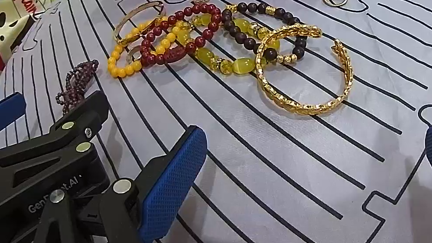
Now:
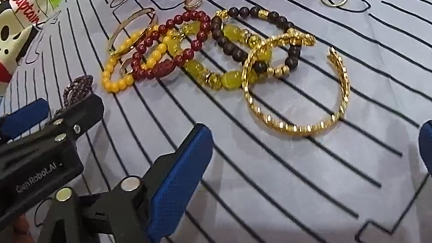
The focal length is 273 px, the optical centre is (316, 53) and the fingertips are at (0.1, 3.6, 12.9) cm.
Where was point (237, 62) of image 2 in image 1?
[248, 49]
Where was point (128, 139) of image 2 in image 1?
[136, 122]
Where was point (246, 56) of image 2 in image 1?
[257, 44]
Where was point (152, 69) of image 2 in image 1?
[163, 55]
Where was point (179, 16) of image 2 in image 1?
[188, 9]
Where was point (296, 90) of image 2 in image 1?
[302, 76]
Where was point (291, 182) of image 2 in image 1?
[300, 156]
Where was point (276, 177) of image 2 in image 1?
[285, 152]
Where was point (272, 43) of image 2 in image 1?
[282, 33]
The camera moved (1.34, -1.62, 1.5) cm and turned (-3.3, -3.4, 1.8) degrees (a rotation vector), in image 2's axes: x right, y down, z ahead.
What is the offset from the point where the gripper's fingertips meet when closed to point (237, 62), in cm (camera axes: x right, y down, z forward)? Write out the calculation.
In image 1: (248, 49)
Lens distortion: small
With the camera's turn undone = (248, 49) rotated by (3.3, 3.4, -1.8) degrees = (265, 35)
Shift in x = 265 - 237 = 28 px
Pixels from centre = 265 - 316 = -51 px
Depth = (focal length × move right - pixels from centre × move ahead) / shift = (273 × 1.34 - (-51) × 1.5) / 28 = (365.82 - (-76.5)) / 28 = 442.32 / 28 = 15.8 cm
Right of the camera = (x - centre x) × depth / focal length = (237 - 316) × 15.8 / 273 = -4.6 cm
Down from the camera = (y - centre y) × depth / focal length = (62 - 53) × 15.8 / 273 = 0.5 cm
From the fingertips = (right, down, depth) - fingertips = (-4.6, 0.5, 15.8) - (0.1, 3.6, 12.9) = (-4.7, -3.1, 2.9) cm
If I closed now, would that point be between the fingertips? no
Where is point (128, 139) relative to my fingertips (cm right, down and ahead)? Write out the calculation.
In image 1: (136, 122)
Lens distortion: too large to triangulate
Depth by eye ≈ 13.6 cm
Right of the camera ≈ -11.9 cm
Down from the camera ≈ 5.4 cm
From the fingertips = (right, down, depth) - fingertips = (-11.9, 5.4, 13.6) - (0.1, 3.6, 12.9) = (-12.0, 1.8, 0.7) cm
If I closed now, would that point be between the fingertips? no
